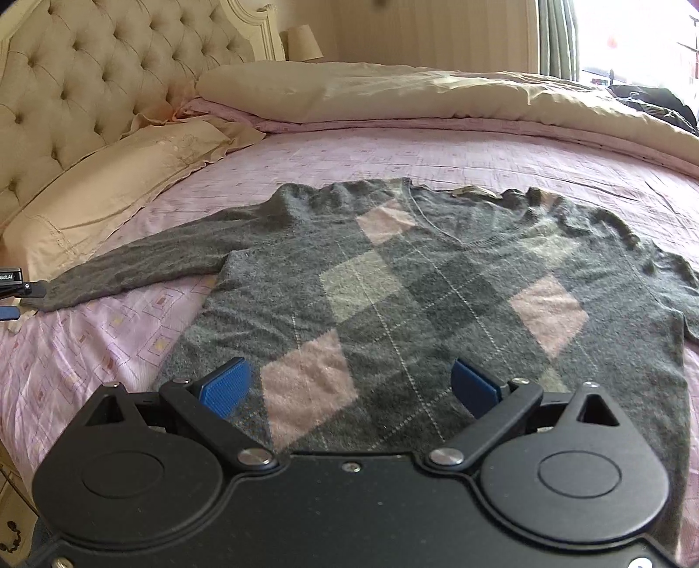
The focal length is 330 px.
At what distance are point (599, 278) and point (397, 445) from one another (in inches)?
8.92

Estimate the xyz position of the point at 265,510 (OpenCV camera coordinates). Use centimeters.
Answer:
(-1.4, 3.7, 4.3)

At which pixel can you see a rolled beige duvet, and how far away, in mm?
(437, 96), 626 mm

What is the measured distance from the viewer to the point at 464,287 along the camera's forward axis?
9.54 inches

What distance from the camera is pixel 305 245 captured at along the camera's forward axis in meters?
0.317

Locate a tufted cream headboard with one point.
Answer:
[88, 88]

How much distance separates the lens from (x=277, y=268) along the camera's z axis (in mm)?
296

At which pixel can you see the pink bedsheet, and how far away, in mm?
(393, 157), 514 mm

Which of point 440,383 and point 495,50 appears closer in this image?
point 440,383

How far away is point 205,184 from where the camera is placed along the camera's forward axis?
0.542 m

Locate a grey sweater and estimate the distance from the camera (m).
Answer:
(437, 297), 0.239 m

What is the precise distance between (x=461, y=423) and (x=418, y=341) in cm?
6.4

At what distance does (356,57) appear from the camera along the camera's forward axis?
6.878 ft

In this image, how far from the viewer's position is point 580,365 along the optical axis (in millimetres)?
174

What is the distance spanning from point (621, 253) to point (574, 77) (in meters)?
2.412

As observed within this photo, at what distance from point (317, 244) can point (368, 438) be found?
200mm

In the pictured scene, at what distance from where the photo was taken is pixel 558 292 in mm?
225

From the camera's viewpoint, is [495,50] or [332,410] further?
[495,50]

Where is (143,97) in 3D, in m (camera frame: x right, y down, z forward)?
(-0.695, -0.627, 0.781)

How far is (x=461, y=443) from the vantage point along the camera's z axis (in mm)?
61

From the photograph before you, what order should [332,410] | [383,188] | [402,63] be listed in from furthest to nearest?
[402,63] > [383,188] > [332,410]
